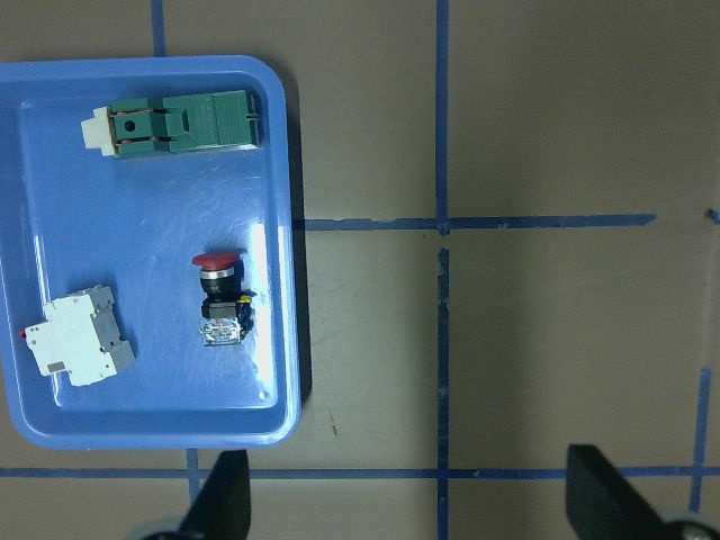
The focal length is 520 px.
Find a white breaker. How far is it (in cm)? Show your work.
Location: (79, 342)
Edge pixels: (62, 298), (92, 383)
Size in pixels = √((92 − 62)² + (383 − 298)²) = 90 px
True size ≈ 7.8 cm
Distance = focal length × true size ÷ size in pixels = 520 × 7.8 ÷ 90 = 45.1 cm
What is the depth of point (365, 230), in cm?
46.3
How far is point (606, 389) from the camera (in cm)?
48.2
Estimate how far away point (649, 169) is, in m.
0.448
